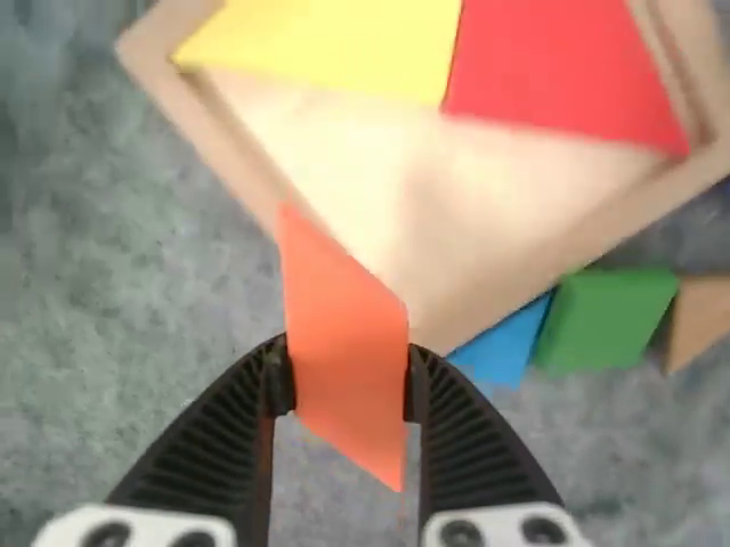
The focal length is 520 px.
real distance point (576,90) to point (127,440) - 19.1 centimetres
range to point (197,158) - 15.3 centimetres
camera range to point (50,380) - 18.4 centimetres
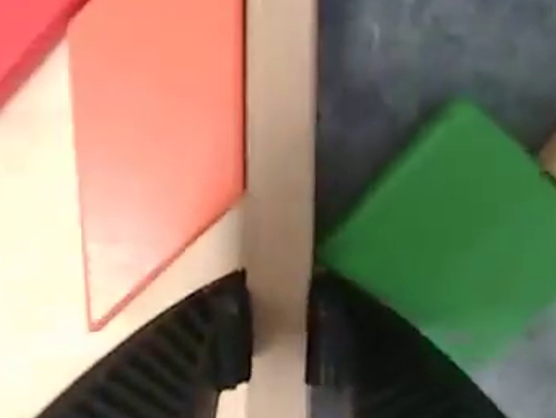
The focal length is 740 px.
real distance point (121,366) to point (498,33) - 7.7 centimetres
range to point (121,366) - 10.2 centimetres
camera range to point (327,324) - 11.5 centimetres
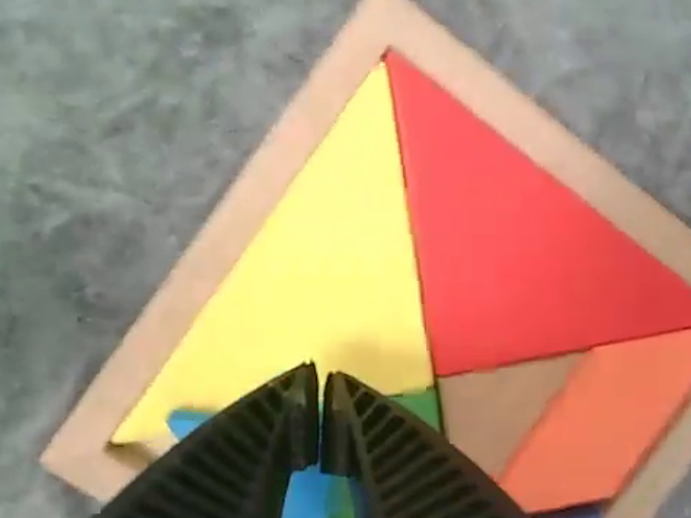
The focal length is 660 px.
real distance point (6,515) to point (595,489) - 13.7 centimetres
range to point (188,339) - 14.6 centimetres
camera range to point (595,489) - 15.9 centimetres
